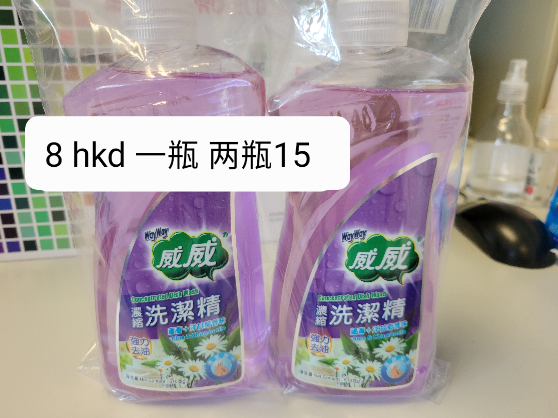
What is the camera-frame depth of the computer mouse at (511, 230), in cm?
39.9
